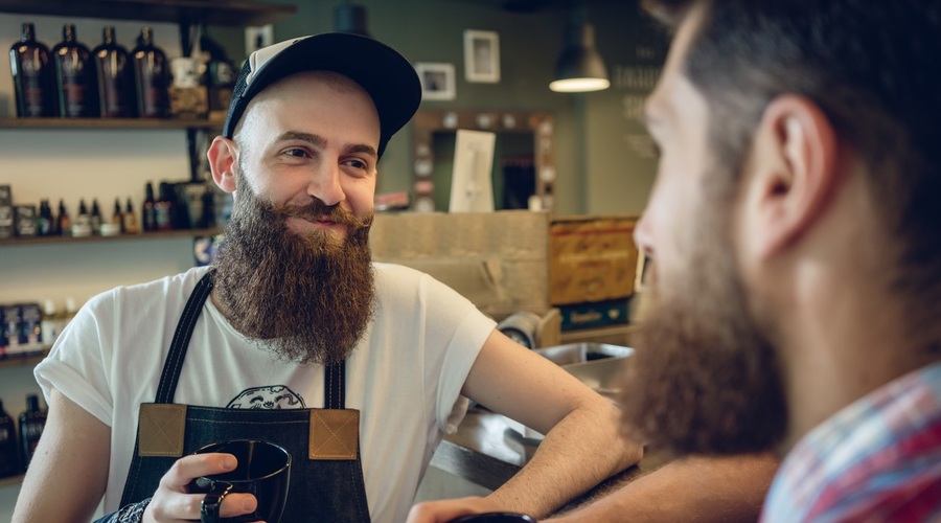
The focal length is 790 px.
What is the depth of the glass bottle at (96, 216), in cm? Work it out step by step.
Edge pixels: (94, 198), (98, 234)
Physical size: about 17.0 cm
Apparent size = sqrt((98 - 94)^2 + (234 - 198)^2) = 36 px
Distance = focal length * physical size / apparent size = 790 * 17.0 / 36 = 373.1 cm
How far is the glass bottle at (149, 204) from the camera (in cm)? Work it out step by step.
Edge pixels: (149, 182), (149, 232)
Physical size: about 23.6 cm
Apparent size = 232 - 182 = 50 px
Distance = focal length * physical size / apparent size = 790 * 23.6 / 50 = 372.9 cm
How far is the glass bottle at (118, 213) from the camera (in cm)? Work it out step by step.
Edge pixels: (117, 198), (119, 233)
Physical size: about 16.3 cm
Apparent size = sqrt((119 - 117)^2 + (233 - 198)^2) = 35 px
Distance = focal length * physical size / apparent size = 790 * 16.3 / 35 = 367.9 cm
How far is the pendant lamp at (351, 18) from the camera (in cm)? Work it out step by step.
Edge pixels: (333, 18), (368, 18)
Physical size: about 23.4 cm
Apparent size = 368 - 333 = 35 px
Distance = focal length * physical size / apparent size = 790 * 23.4 / 35 = 528.2 cm
